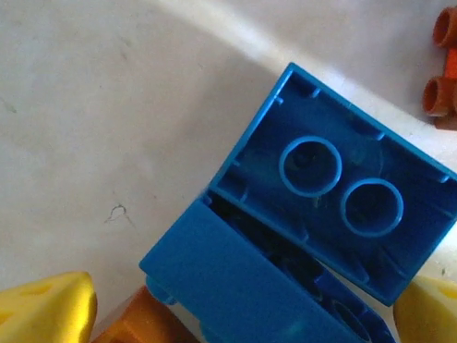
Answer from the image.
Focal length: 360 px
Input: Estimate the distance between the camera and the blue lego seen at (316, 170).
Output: Around 0.082 meters.
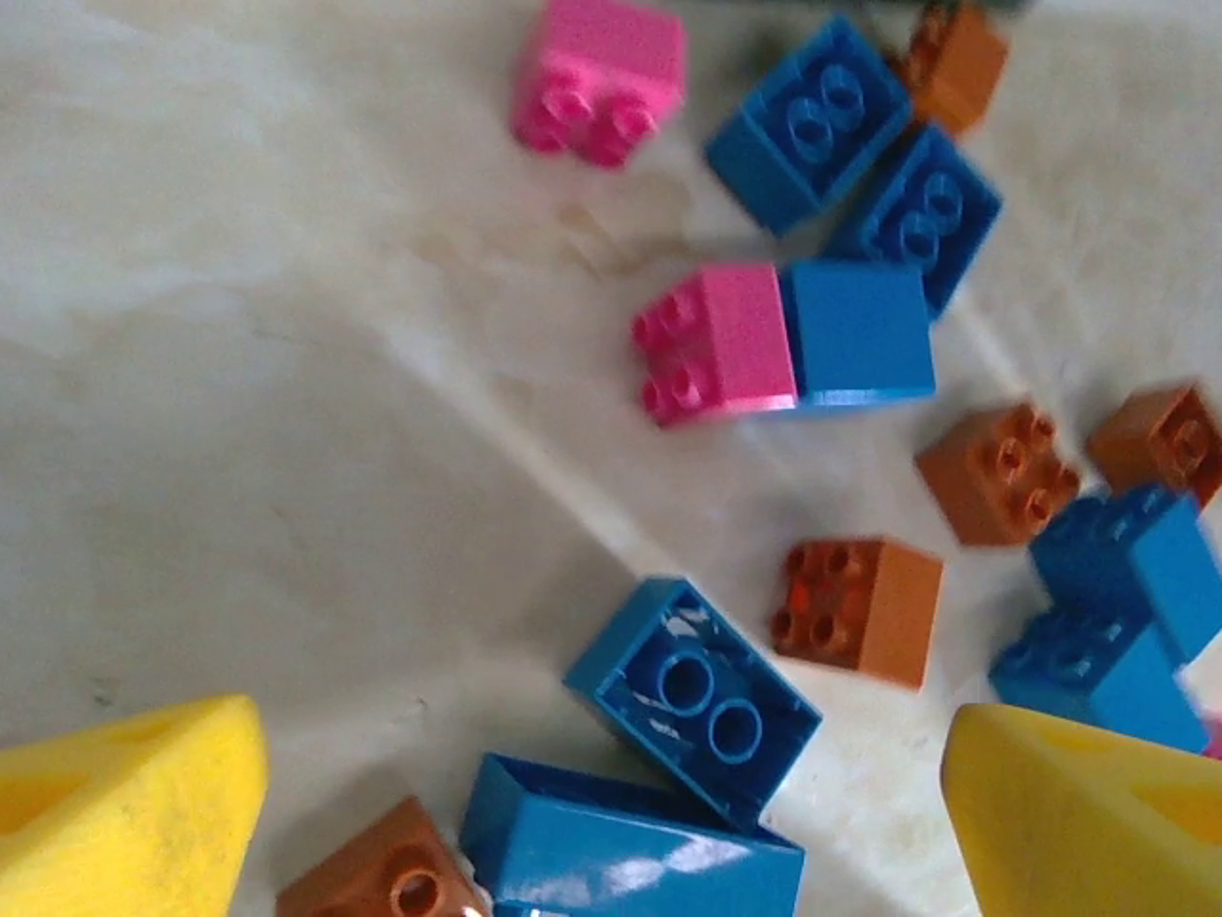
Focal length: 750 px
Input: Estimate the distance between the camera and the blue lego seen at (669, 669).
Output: Around 0.166 meters.
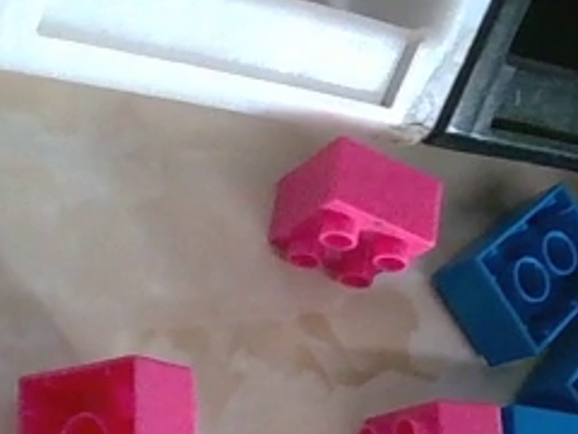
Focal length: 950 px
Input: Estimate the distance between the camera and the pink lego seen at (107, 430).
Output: Around 0.185 meters.
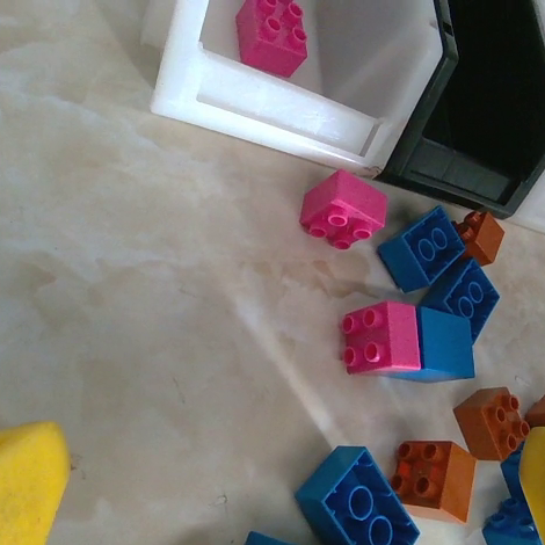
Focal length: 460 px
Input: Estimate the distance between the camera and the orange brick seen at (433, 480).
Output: Around 0.209 meters.
